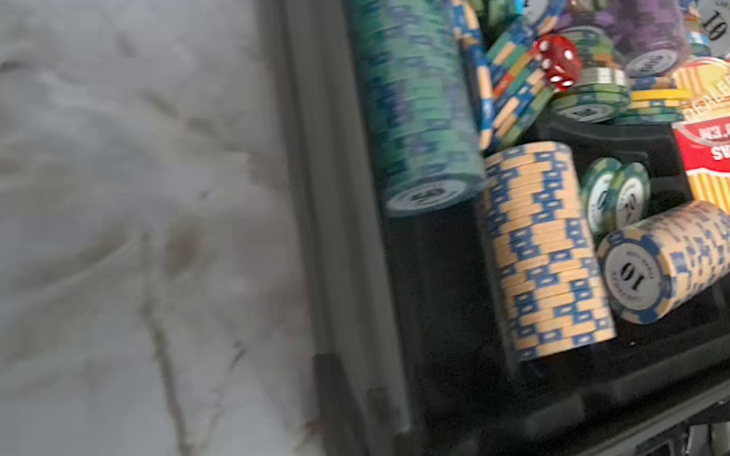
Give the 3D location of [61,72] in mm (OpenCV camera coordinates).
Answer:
(-77, -40, 176)

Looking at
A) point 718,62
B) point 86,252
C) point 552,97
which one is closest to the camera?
point 86,252

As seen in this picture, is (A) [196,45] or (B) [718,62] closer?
(A) [196,45]

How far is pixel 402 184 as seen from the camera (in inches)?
6.62

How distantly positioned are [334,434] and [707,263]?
0.543 ft

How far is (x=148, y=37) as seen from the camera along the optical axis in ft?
0.617

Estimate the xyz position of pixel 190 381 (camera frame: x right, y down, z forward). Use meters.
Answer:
(-0.043, 0.038, 0.168)

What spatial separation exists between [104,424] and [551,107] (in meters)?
0.165

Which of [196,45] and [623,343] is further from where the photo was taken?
[623,343]

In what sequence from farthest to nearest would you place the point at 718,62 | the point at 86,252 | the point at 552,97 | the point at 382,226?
the point at 718,62 > the point at 552,97 > the point at 86,252 > the point at 382,226

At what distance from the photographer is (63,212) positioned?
6.58 inches

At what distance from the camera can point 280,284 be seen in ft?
0.607

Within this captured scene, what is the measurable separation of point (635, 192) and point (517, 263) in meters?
0.100

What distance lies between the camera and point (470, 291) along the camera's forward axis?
198mm

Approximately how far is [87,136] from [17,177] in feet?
0.060

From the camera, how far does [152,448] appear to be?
161 mm

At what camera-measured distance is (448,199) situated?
193 mm

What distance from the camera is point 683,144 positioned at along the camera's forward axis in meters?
0.266

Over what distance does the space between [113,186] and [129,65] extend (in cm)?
3.5

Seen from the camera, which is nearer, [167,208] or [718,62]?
[167,208]

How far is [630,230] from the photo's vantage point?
218 millimetres

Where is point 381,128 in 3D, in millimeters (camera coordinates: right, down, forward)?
(7, -28, 172)

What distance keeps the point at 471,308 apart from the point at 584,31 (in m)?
0.117
